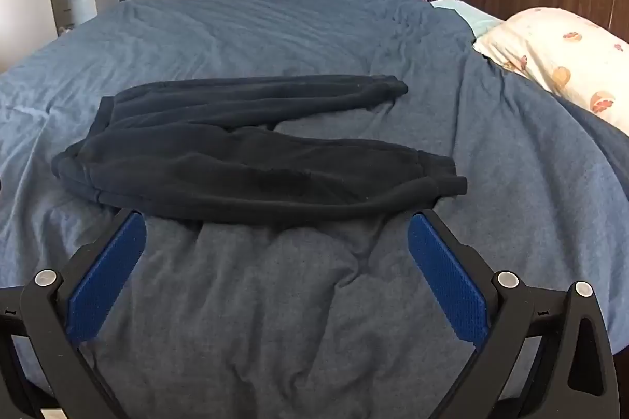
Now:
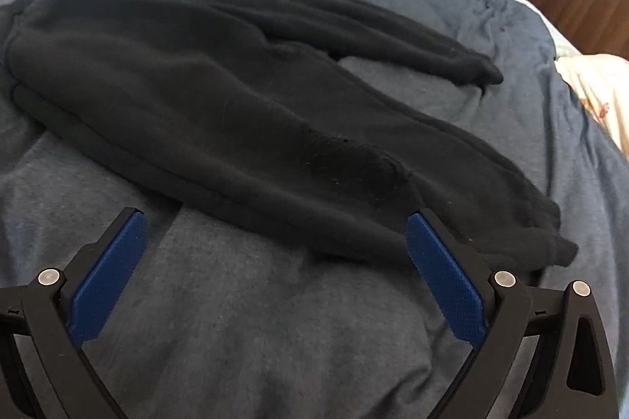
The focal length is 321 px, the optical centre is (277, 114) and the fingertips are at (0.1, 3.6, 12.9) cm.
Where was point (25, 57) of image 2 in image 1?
[101, 177]
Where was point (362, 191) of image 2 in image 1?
[288, 190]
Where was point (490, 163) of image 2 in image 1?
[379, 152]
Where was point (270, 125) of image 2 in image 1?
[234, 174]
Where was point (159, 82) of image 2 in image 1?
[174, 170]
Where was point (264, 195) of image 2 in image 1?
[238, 203]
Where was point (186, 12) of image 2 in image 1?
[176, 130]
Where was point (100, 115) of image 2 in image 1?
[151, 192]
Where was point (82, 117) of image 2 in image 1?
[142, 195]
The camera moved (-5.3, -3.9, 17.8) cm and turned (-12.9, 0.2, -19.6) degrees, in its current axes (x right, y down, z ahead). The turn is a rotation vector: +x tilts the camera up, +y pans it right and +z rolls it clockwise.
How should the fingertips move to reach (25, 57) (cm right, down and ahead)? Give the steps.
In image 1: (101, 177)
Lens distortion: too large to triangulate
Estimated depth ~ 15.1 cm
Right of the camera ~ -15.6 cm
Down from the camera ~ -3.6 cm
From the fingertips = (right, down, depth) - fingertips = (-15.6, -3.6, 15.1) - (0.1, 3.6, 12.9) = (-15.7, -7.2, 2.2) cm
Between the fingers? no
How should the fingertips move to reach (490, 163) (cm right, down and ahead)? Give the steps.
In image 1: (379, 152)
Lens distortion: too large to triangulate
Estimated depth ~ 21.6 cm
Right of the camera ~ 17.2 cm
Down from the camera ~ 4.0 cm
From the fingertips = (right, down, depth) - fingertips = (17.2, 4.0, 21.6) - (0.1, 3.6, 12.9) = (17.1, 0.4, 8.7) cm
Between the fingers? no
